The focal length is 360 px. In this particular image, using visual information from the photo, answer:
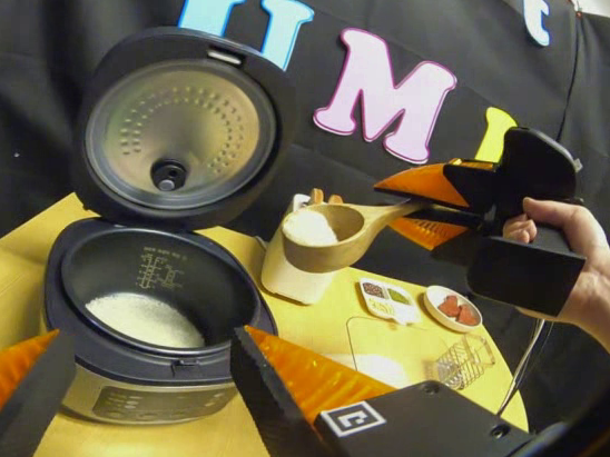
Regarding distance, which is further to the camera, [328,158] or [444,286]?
[444,286]

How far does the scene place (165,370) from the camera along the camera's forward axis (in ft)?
0.79

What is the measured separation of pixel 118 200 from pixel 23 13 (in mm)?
739

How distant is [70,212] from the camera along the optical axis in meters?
0.59

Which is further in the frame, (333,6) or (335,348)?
(333,6)

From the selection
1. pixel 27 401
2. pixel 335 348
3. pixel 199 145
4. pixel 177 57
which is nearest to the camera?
pixel 27 401

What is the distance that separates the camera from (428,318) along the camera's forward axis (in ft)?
2.69

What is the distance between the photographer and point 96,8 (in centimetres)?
57.9

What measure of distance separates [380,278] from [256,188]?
0.61 meters

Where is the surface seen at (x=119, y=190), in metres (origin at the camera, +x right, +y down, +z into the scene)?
(-0.203, -0.045, 0.351)

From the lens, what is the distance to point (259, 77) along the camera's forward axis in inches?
11.96

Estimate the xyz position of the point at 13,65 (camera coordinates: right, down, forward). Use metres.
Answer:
(-0.681, -0.456, 0.560)

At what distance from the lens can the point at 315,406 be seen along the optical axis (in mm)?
99

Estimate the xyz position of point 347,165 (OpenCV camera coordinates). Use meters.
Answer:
(0.114, -0.174, 0.893)

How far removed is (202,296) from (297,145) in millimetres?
545

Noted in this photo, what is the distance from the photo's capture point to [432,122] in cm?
90.0

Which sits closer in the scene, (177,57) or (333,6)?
(177,57)

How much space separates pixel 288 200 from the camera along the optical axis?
89.7cm

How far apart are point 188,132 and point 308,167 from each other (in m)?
0.55

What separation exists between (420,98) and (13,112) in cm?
106.7

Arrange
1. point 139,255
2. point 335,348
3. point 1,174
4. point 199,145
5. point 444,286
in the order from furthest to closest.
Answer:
point 444,286 > point 1,174 > point 335,348 > point 139,255 > point 199,145

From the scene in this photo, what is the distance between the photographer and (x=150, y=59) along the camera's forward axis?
251 millimetres

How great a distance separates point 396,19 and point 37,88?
0.96 metres
